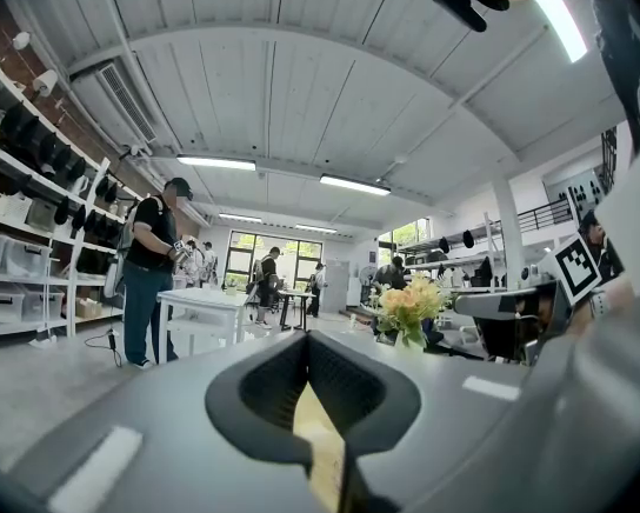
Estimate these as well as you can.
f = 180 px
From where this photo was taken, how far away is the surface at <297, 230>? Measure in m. The depth is 4.996 m.
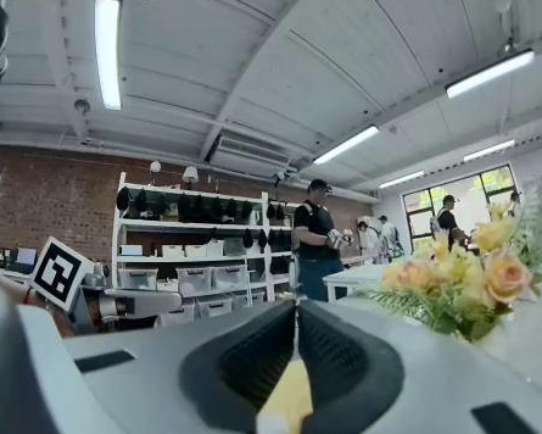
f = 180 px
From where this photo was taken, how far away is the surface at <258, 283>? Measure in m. The depth is 2.624 m.
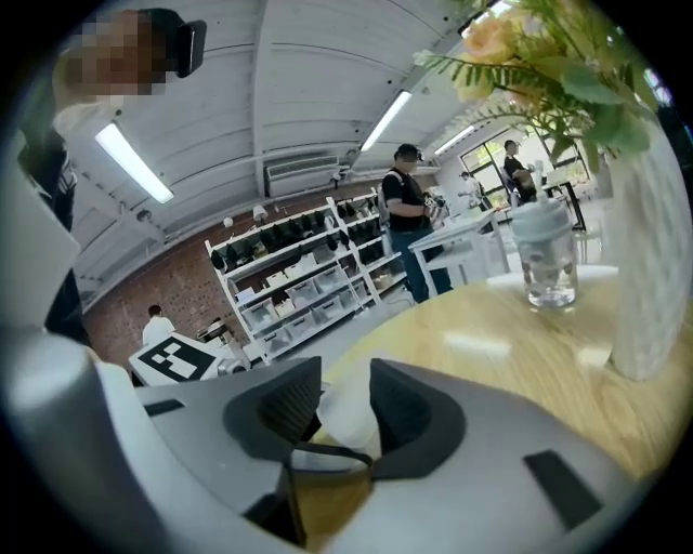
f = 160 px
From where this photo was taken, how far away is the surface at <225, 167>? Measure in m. The depth is 1.547 m.
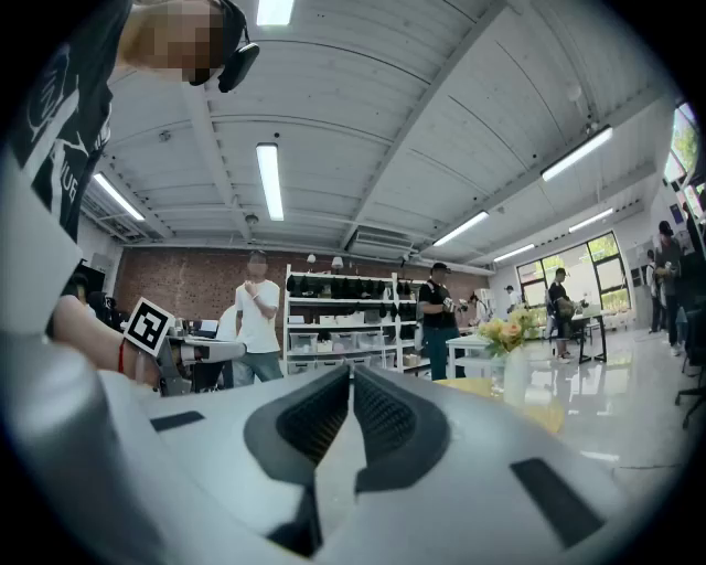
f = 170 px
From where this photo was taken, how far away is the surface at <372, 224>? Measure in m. The depth is 2.918 m.
